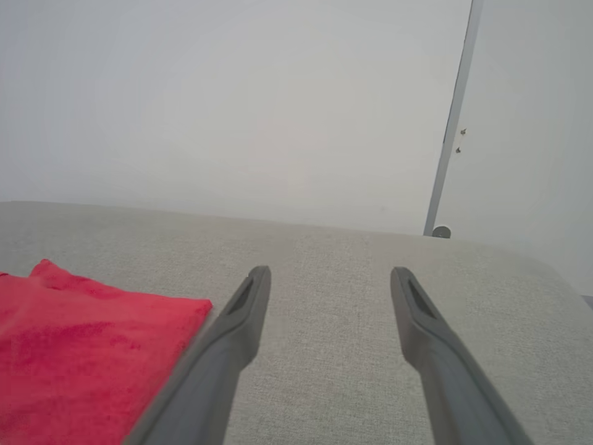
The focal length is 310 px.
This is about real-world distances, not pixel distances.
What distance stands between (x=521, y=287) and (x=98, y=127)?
831 mm

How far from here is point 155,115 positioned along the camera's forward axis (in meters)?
0.65

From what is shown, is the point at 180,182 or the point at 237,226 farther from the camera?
the point at 180,182

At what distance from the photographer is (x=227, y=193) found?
0.71m

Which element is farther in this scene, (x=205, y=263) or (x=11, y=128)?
(x=11, y=128)

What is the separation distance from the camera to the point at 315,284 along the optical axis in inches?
13.74

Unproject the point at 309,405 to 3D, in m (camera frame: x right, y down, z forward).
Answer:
(0.010, 0.142, 0.234)

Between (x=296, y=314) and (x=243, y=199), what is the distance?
438 mm

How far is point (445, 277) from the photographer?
1.193ft

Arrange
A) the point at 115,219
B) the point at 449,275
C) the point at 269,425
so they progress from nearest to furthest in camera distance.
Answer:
the point at 269,425, the point at 449,275, the point at 115,219

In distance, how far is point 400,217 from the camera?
657 millimetres

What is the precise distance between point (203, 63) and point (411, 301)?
62.7cm

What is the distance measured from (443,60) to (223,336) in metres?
0.58

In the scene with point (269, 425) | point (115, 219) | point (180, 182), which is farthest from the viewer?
point (180, 182)

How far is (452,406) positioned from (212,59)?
64.9 cm

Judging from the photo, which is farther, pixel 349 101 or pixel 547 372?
pixel 349 101

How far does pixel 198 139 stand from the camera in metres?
0.66

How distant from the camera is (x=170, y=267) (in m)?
0.38

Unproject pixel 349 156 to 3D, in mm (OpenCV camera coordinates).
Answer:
(109, -135, 613)

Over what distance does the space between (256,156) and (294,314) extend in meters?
0.42

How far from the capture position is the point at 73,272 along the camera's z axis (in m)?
0.38

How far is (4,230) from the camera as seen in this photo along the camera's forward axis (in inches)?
19.82

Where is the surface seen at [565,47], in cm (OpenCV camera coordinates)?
(47.9, -31.5, 48.0)
